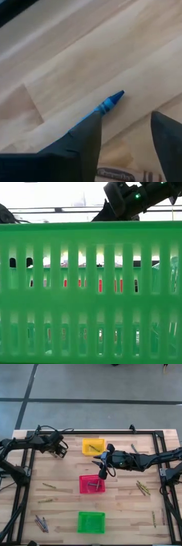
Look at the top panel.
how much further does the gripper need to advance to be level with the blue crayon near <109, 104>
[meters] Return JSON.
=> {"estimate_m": 0.021}
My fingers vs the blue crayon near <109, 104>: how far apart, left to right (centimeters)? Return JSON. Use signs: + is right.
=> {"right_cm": -1.2}
